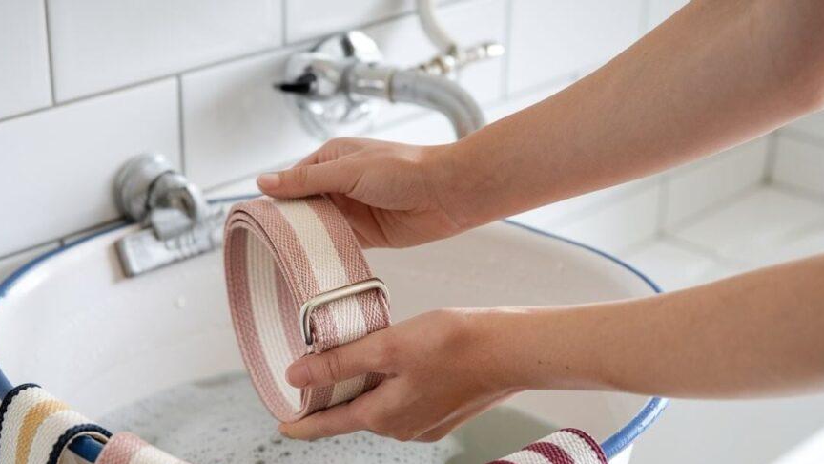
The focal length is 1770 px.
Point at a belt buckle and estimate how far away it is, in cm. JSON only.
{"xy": [334, 297], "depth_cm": 95.4}
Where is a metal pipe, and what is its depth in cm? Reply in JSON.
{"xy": [420, 94], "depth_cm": 124.6}
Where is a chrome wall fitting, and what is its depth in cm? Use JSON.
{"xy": [163, 215], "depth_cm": 116.7}
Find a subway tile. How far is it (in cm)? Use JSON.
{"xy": [36, 173], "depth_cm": 115.1}
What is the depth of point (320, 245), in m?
0.975
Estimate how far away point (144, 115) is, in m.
1.195
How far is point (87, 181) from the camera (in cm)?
118.1
